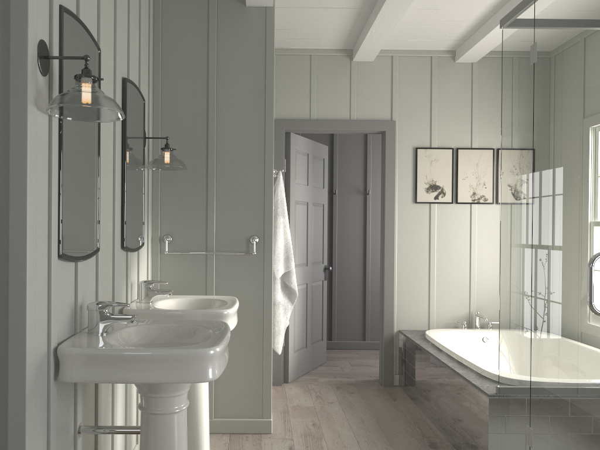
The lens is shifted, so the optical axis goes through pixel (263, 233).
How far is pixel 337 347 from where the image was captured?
5.58 metres

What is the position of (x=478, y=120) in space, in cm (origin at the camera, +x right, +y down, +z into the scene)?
(178, -93, 430)

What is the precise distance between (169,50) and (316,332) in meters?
2.83

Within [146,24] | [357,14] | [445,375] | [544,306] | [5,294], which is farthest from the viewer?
[357,14]

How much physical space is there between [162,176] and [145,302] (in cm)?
90

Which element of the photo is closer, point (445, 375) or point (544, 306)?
point (544, 306)

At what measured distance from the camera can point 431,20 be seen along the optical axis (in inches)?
145

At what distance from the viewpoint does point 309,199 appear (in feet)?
15.3

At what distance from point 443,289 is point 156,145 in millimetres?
2612

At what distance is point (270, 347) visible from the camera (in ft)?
10.7

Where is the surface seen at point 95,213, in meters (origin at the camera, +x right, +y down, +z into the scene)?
(-0.67, -0.08, 2.07)

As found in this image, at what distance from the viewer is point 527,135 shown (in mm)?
2363

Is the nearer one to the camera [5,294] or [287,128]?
[5,294]

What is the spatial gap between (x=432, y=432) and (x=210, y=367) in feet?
7.25

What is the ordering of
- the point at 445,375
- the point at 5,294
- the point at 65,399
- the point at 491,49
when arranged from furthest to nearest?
the point at 491,49 → the point at 445,375 → the point at 65,399 → the point at 5,294

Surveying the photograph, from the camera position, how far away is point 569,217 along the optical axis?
2036mm

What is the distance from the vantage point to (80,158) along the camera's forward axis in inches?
74.5

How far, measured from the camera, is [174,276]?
10.7 feet

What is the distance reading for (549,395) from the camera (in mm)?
2166

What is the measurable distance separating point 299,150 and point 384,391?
211 centimetres

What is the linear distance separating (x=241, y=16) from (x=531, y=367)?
255cm

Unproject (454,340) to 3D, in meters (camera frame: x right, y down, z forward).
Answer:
(1.50, 0.84, 4.06)

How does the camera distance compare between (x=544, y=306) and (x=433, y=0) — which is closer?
(x=544, y=306)
